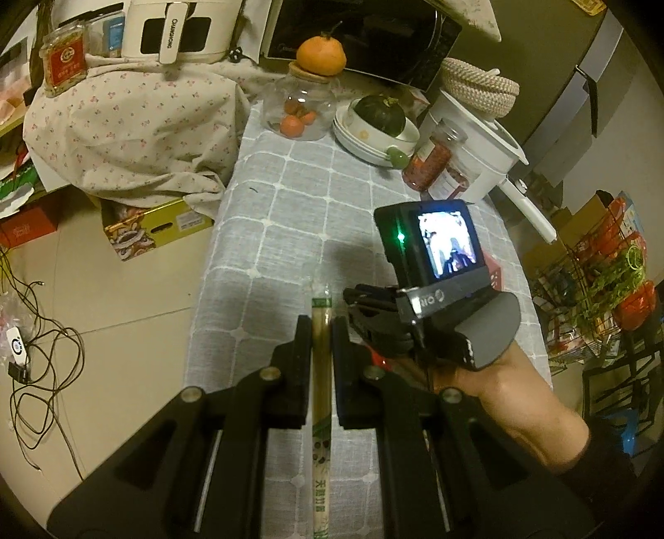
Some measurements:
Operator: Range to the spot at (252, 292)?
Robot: From where the picture was taken, the spot at (252, 292) is about 254 mm away.
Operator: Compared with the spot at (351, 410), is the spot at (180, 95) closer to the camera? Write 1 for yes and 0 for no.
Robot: 0
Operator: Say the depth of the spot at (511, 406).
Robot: The distance between the lens and the spot at (511, 406) is 102 mm.
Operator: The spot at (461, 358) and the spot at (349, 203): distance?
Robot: The direct distance between the spot at (461, 358) and the spot at (349, 203) works out to 287 mm.
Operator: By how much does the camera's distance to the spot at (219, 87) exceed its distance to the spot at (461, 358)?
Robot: Compared with the spot at (461, 358), the spot at (219, 87) is farther from the lens by 240 mm.
